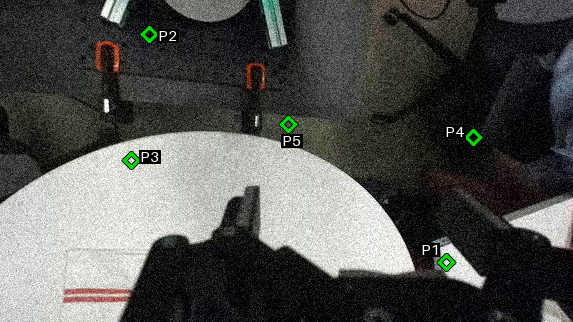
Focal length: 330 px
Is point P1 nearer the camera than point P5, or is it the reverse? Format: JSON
{"value": "point P1"}
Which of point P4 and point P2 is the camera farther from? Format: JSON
{"value": "point P4"}
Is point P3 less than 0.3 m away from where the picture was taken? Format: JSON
{"value": false}
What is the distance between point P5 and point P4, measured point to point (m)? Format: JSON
{"value_m": 0.898}
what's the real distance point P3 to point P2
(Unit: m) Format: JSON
{"value_m": 0.195}
